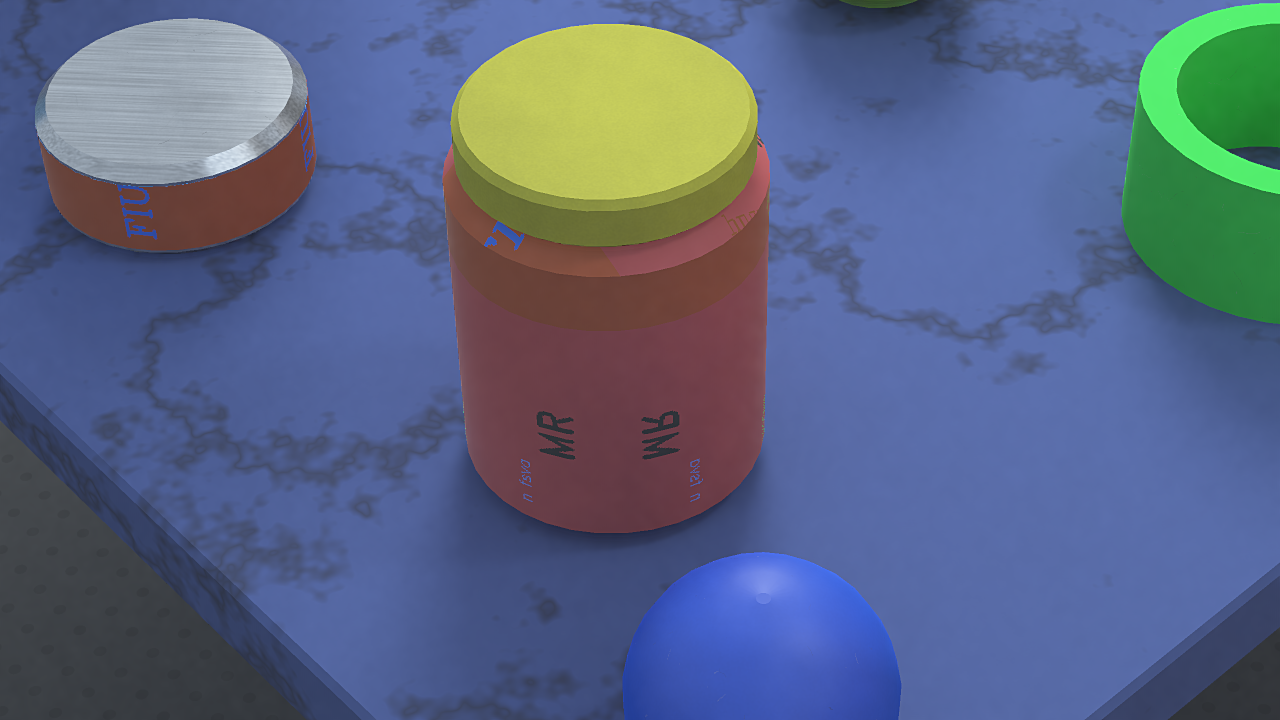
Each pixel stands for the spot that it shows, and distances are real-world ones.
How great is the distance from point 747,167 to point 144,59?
0.25 m

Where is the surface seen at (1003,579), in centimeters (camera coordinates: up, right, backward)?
(-5.9, 9.7, -66.3)

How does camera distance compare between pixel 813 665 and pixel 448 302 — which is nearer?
pixel 813 665

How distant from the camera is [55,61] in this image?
0.85m

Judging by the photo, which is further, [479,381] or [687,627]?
[479,381]

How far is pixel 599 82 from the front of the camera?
63.3 centimetres

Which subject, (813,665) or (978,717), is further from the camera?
(978,717)

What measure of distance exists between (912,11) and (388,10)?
0.599 ft

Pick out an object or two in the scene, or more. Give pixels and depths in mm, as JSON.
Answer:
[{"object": "jar", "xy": [609, 275], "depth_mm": 608}]

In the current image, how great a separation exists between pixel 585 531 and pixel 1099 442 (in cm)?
15.0

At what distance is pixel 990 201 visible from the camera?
0.78m

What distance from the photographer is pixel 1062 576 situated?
663 millimetres

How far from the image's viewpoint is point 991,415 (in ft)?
2.33

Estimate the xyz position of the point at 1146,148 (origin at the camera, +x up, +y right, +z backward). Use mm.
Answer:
(63, 151, -738)

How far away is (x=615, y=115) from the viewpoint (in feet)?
2.04

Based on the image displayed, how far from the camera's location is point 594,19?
85.8 cm

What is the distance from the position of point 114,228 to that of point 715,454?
0.709 feet

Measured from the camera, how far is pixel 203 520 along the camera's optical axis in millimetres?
684
